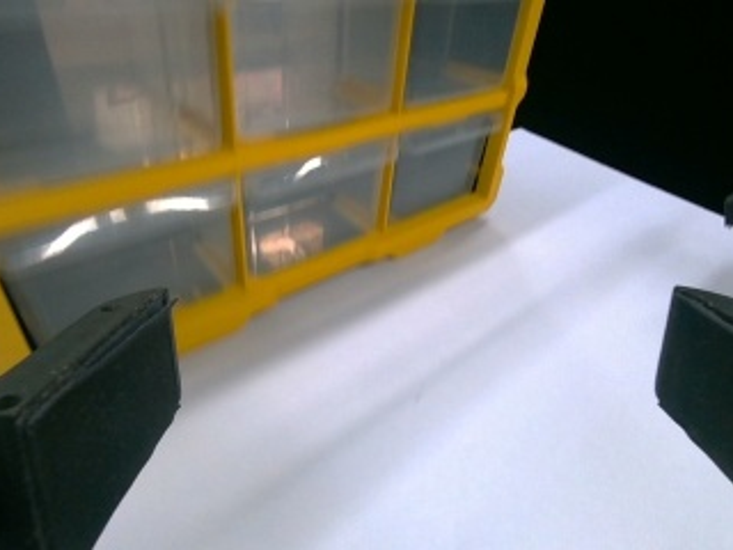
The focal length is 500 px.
Operator: how far the spot at (237, 40) from the spot at (374, 484)
In centimeters, please.
Robot: 22.5
Operator: Between the spot at (237, 40) and the spot at (431, 53), which is further from where the shot was taken?
Robot: spot at (431, 53)
Operator: For this image, determine the depth of the spot at (711, 124). In centimeters, please.
Robot: 90.0
Operator: Judging by depth only, is the spot at (324, 393) nearer to the viewer than the spot at (186, 92)? Reply YES or NO.
Robot: NO
Operator: Can you tell how far the spot at (429, 101) is from the camera, in centimeters?
Robot: 34.6
